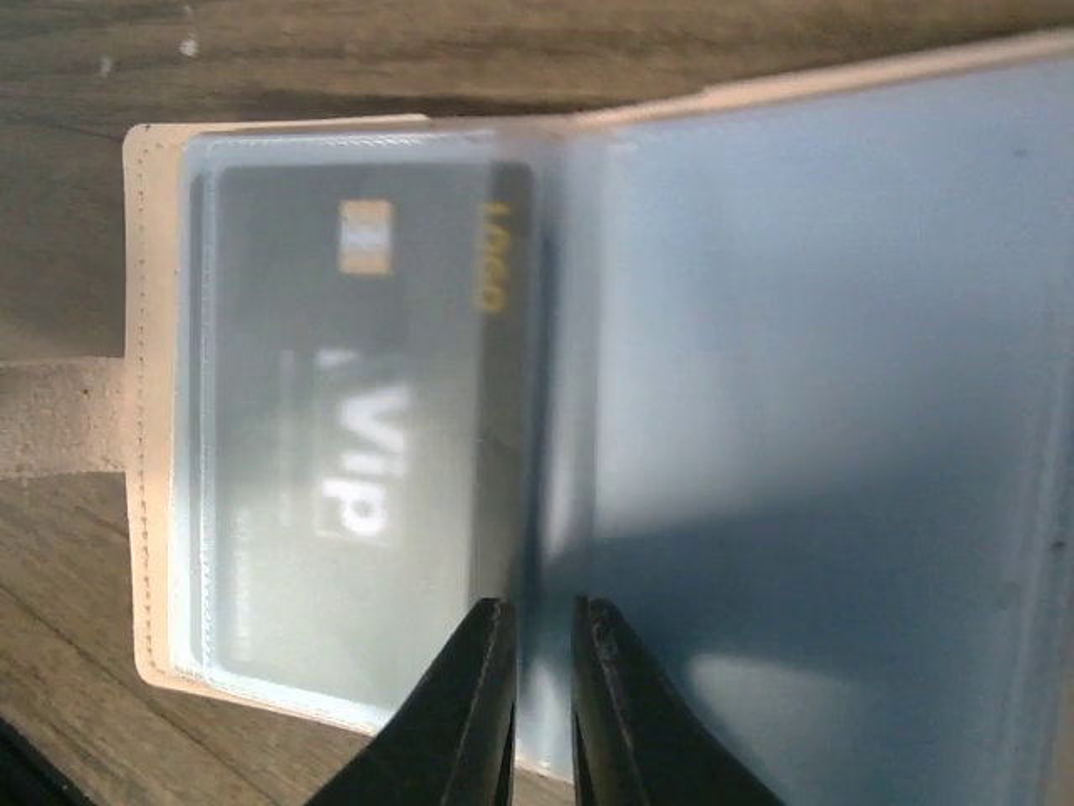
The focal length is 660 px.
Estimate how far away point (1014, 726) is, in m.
0.07
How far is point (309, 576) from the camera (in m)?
0.12
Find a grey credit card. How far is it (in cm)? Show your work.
Position in the image: (366, 318)
Edges: (363, 165), (363, 702)
Span in pixels = 702 - 165 = 537 px
Actual span ≈ 9.1 cm
Distance from the camera = focal length × actual span / span in pixels = 660 × 9.1 / 537 = 11.2 cm
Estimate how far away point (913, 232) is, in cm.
7.6
